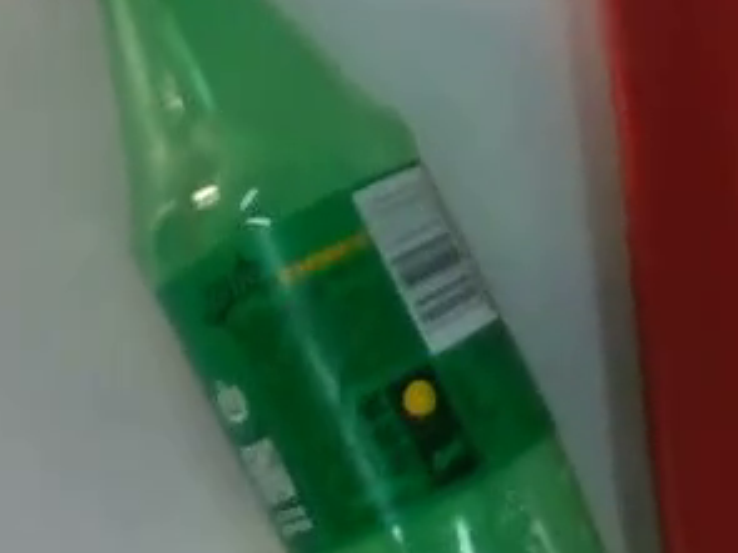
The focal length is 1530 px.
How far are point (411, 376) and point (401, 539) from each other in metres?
0.030

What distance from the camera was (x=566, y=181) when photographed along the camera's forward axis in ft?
1.188

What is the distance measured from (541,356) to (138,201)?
10.2 cm

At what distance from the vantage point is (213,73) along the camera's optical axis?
0.990 ft

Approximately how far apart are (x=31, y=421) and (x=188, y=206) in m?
0.059

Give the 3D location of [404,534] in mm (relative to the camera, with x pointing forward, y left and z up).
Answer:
(284, -7, -48)

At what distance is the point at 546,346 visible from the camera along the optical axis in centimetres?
35.3

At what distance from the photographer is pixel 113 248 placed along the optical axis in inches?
12.89

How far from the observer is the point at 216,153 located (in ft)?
0.970

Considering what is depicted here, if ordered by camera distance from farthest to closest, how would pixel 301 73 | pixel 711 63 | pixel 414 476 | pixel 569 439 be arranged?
pixel 711 63, pixel 569 439, pixel 301 73, pixel 414 476

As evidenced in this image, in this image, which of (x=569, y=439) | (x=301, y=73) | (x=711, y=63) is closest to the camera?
(x=301, y=73)

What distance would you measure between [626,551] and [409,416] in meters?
0.092

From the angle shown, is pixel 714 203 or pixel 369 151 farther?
pixel 714 203

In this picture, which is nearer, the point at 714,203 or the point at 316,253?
the point at 316,253

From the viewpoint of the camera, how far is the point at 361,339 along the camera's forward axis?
0.284 meters

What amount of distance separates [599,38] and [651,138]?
2.9cm

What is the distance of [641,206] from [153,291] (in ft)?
0.383

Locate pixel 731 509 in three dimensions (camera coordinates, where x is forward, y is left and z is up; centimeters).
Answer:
(35.9, -8.5, -5.5)

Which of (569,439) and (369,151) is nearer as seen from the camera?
(369,151)

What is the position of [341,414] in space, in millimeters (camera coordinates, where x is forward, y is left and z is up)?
(283, 5, -25)

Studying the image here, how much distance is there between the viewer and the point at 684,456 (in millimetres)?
352

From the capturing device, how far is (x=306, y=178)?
290 mm

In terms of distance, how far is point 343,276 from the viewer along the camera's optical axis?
285mm
